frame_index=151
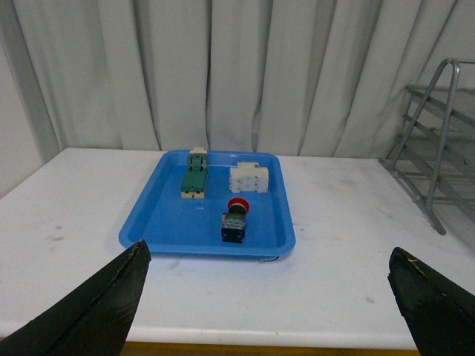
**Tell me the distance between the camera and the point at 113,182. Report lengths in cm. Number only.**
61.9

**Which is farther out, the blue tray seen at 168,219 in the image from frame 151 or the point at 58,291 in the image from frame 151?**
blue tray seen at 168,219 in the image from frame 151

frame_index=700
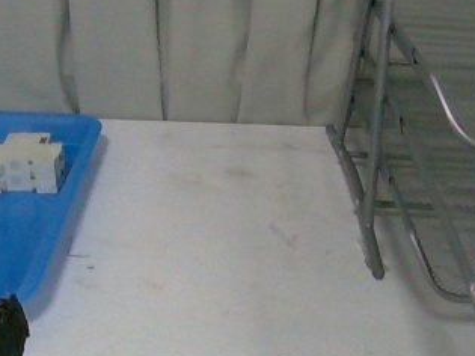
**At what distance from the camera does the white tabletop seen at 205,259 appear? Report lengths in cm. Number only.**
51.9

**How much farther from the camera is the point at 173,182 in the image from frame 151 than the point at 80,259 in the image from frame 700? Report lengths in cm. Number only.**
11.1

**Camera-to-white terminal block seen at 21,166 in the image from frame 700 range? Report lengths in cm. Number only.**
58.2

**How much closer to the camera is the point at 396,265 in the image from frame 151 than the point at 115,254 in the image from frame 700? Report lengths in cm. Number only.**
42.3

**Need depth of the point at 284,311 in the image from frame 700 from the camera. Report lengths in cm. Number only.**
47.2

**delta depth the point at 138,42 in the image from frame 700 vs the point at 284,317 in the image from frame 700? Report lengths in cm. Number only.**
20.6

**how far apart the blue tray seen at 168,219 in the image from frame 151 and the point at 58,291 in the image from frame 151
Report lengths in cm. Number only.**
19.2

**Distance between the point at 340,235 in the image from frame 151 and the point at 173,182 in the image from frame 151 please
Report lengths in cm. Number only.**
34.2

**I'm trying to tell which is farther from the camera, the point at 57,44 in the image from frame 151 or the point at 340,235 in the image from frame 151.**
point at 57,44 in the image from frame 151

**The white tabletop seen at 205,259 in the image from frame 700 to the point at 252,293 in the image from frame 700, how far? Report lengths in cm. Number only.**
5.5

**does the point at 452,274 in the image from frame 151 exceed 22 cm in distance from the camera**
Yes

